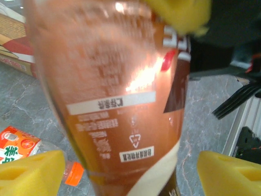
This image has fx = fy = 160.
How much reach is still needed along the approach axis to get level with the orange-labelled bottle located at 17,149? ~7.0 cm.
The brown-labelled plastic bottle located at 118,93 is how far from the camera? ~4.6 cm.
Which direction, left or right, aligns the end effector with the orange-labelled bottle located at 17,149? Left.
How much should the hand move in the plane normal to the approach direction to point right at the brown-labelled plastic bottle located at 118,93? 0.4 cm left, 5.3 cm up.
